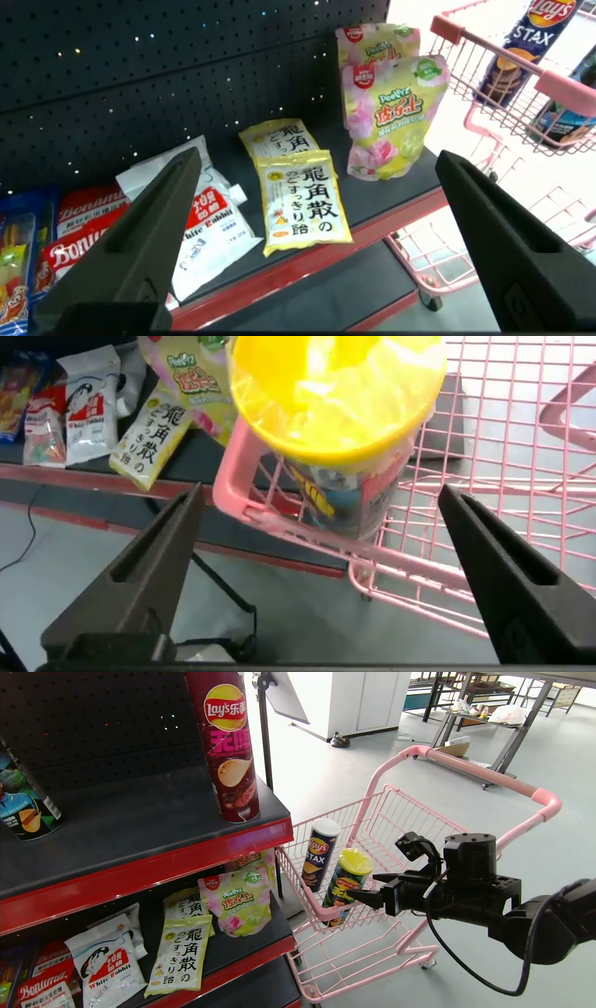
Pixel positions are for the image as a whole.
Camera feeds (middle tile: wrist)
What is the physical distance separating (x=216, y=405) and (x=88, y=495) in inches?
40.77

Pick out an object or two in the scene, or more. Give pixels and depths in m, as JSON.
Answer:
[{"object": "yellow-lidded can", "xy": [337, 412], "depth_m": 0.086}]

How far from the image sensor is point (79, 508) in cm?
115.0

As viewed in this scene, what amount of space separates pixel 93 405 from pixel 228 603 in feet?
2.141

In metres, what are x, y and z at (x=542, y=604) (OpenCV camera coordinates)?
(0.056, 0.022, 0.069)

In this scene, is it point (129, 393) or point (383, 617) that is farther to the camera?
point (383, 617)

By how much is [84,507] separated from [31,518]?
0.362 m

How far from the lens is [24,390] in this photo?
27.11 inches

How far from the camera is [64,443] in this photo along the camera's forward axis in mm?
618

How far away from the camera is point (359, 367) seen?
0.280ft

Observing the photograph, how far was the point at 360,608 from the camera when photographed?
834mm

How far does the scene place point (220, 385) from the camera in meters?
0.347

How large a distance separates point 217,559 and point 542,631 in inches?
39.85

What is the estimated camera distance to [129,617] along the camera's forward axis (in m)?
0.067

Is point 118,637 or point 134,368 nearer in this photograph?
point 118,637

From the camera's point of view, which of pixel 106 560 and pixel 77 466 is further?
pixel 106 560

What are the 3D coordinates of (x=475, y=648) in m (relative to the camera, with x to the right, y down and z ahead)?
(0.436, 0.345, 0.736)

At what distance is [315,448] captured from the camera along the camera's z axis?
0.288 ft
